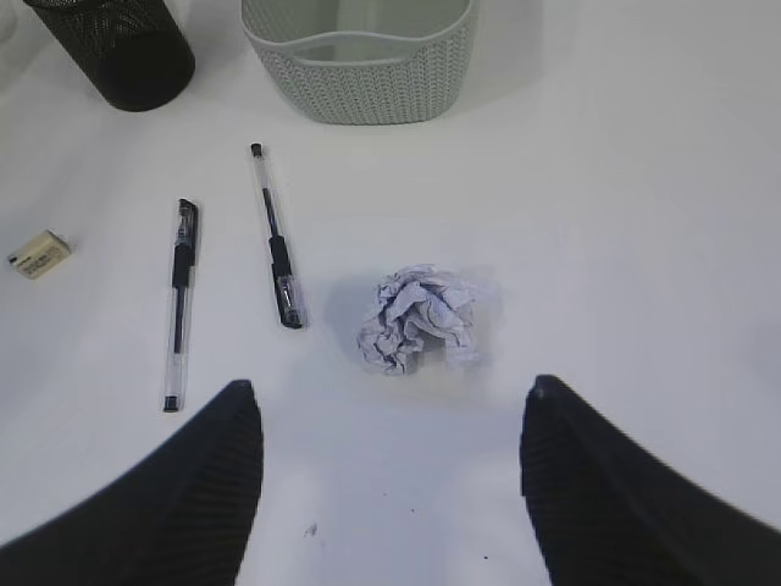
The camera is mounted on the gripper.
Along the approach direction, how far is the basket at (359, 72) past the fingertips? Report lengths in centimeters. Answer in a sentence.

The approach depth from the fingertips to the basket is about 28.9 cm.

What is the distance between the camera and the waste paper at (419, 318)? Report lengths in centimeters. Answer in a sentence.

The range from the camera to the waste paper is 33.2 cm.

left or right of the gripper, the basket? Answer in a sentence.

Measured against the claw, the basket lies left.

Would the tool's pointing direction hit within 3.8 cm of the waste paper?

No.

Do you know how far the fingertips are from the pen holder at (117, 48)? Report lengths in centimeters. Answer in a sentence.

Right now, the pen holder is 40.6 cm from the gripper tips.

In the camera on the hand, the basket is how much up or down from the gripper center line? Report lengths in centimeters. Answer in a sentence.

In gripper coordinates, the vertical delta from the gripper's pointing axis to the basket is 3.1 cm up.

